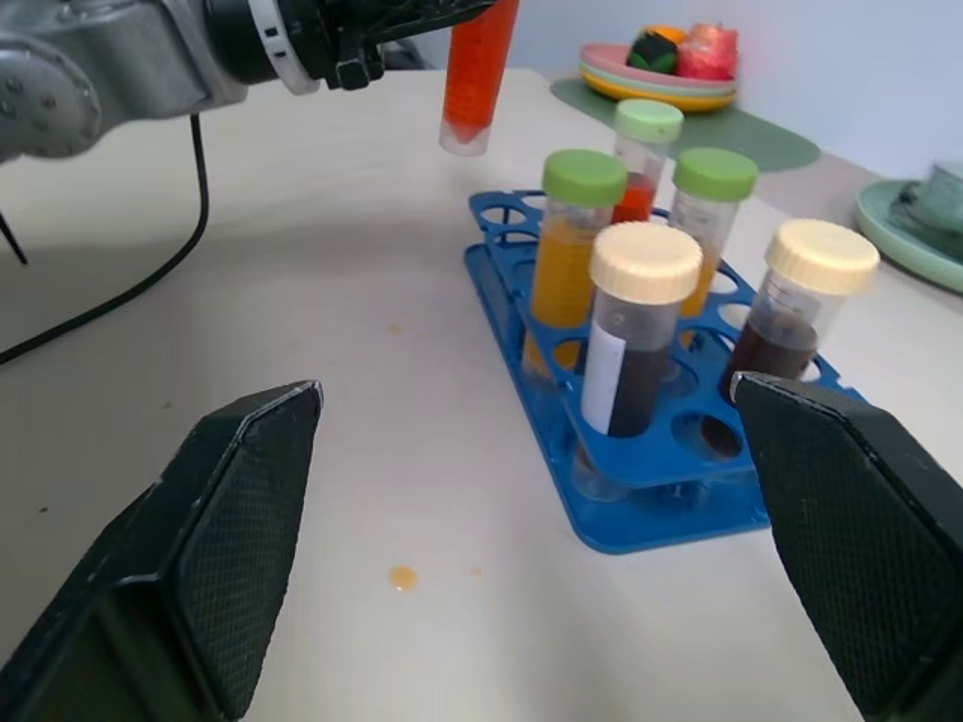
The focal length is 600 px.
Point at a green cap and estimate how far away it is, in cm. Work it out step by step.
Pixel: (713, 173)
Opposite edges: (678, 165), (754, 184)
Size in the image = sqrt((754 - 678)^2 + (184 - 165)^2) = 78 px
Physical size ≈ 3.2 cm
Depth = focal length * physical size / size in the image = 600 * 3.2 / 78 = 24.6 cm
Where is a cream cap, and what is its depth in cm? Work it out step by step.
Pixel: (647, 263)
Opposite edges: (593, 253), (699, 274)
Size in the image = sqrt((699 - 593)^2 + (274 - 253)^2) = 108 px
Physical size ≈ 3.3 cm
Depth = focal length * physical size / size in the image = 600 * 3.3 / 108 = 18.3 cm
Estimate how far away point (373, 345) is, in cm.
32.7
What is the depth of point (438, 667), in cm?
19.6
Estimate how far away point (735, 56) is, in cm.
71.9
